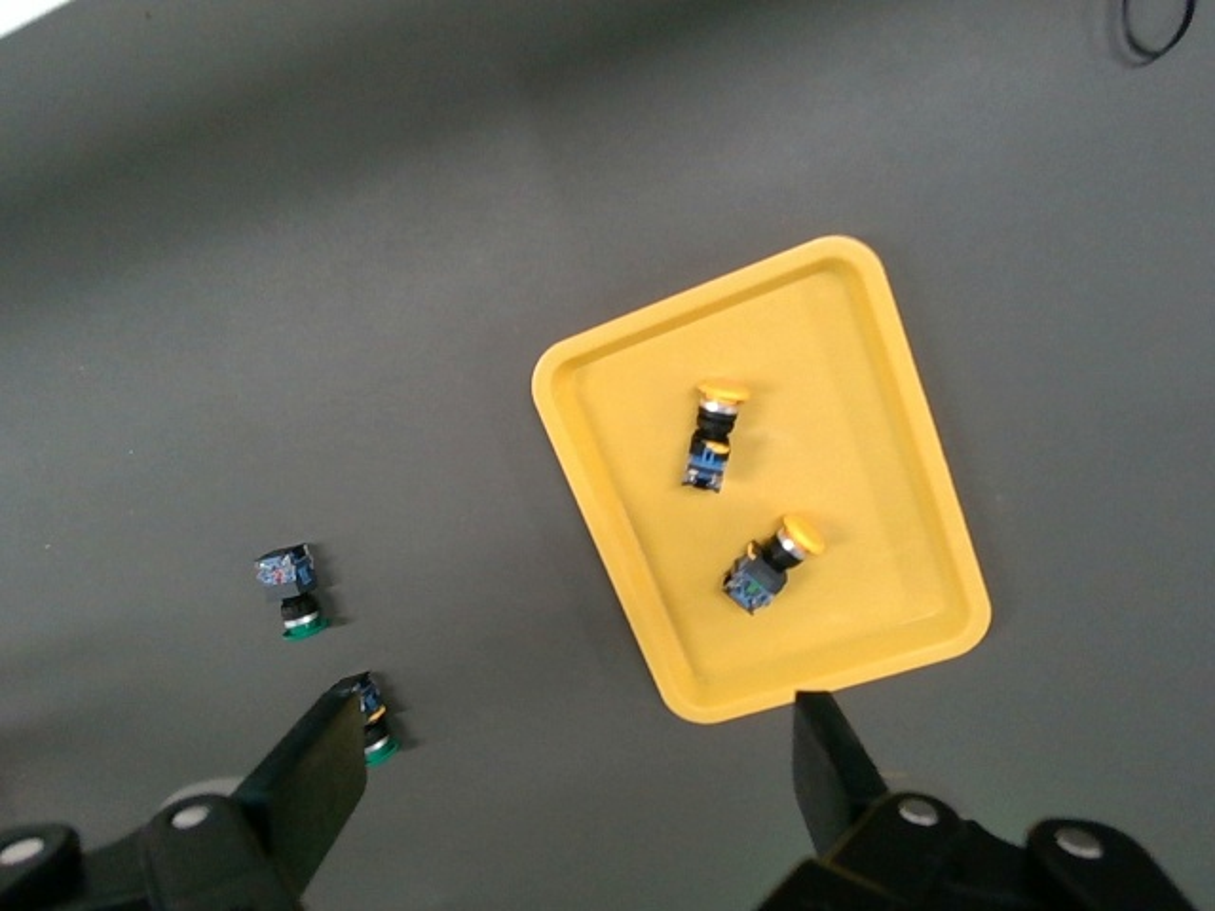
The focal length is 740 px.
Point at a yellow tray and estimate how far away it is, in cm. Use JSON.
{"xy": [832, 437], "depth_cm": 56.0}
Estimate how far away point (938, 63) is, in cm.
48.8
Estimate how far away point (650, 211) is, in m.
0.539
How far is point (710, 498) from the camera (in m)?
0.587
